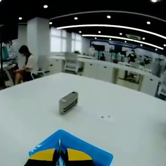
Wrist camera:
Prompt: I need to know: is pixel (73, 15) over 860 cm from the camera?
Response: no

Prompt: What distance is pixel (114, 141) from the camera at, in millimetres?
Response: roughly 313 mm

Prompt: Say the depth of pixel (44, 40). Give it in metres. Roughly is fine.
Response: roughly 3.88 m

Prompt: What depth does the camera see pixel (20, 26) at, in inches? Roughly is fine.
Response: roughly 145 in

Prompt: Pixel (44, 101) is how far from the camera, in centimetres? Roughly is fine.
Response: roughly 52 cm

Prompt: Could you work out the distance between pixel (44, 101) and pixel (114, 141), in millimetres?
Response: roughly 389 mm

